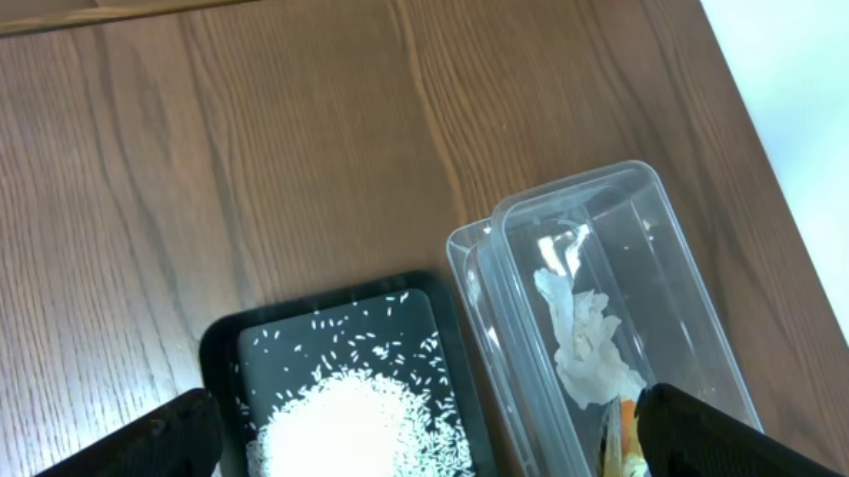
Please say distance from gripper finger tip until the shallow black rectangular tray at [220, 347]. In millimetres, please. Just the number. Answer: 313
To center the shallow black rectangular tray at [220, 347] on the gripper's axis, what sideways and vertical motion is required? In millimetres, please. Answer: 160 left, then 157 down
